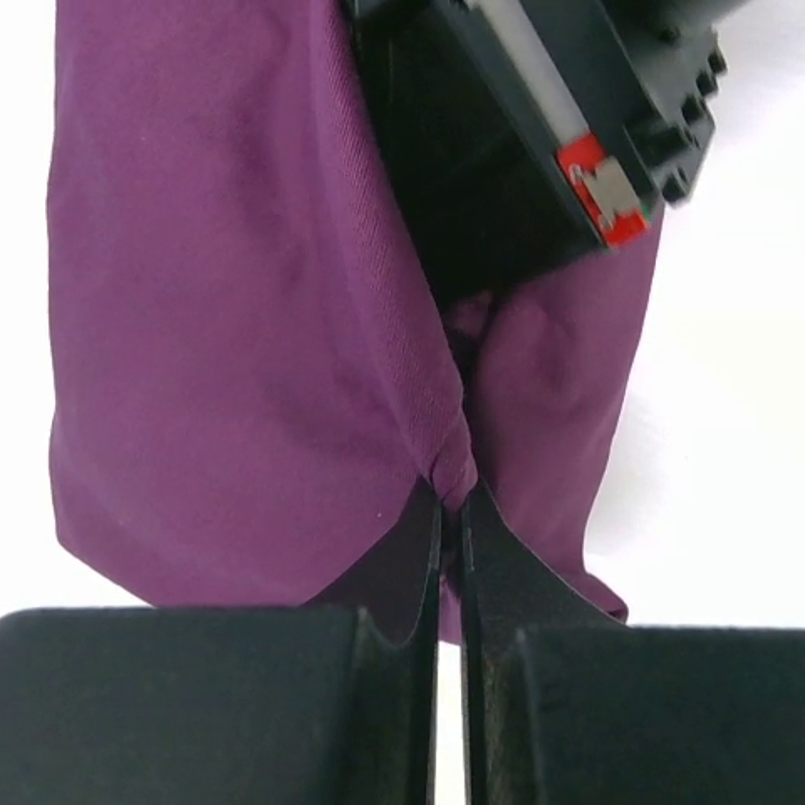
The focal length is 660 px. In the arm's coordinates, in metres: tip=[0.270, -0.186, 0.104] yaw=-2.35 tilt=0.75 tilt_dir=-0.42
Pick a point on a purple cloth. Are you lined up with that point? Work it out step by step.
Purple cloth: at (259, 384)
Going straight down, the gripper lands at: (537, 423)
Error right in the picture: about -0.055 m
Error up in the picture: about 0.023 m
Picture right, in the arm's axes = (cos(yaw), sin(yaw)) = (cos(-2.35), sin(-2.35)) = (-0.703, -0.711)
Picture up, in the arm's axes = (-sin(yaw), cos(yaw)) = (0.711, -0.703)
Move = error right * picture right + error up * picture up = -0.055 * (-0.703, -0.711) + 0.023 * (0.711, -0.703) = (0.055, 0.023) m
Target = tip + move = (0.270, -0.186) + (0.055, 0.023) = (0.325, -0.163) m
Distance to move = sqrt(0.055^2 + 0.023^2) = 0.060 m
Lined up (within 0.02 m)? 0.060 >= 0.02, so no
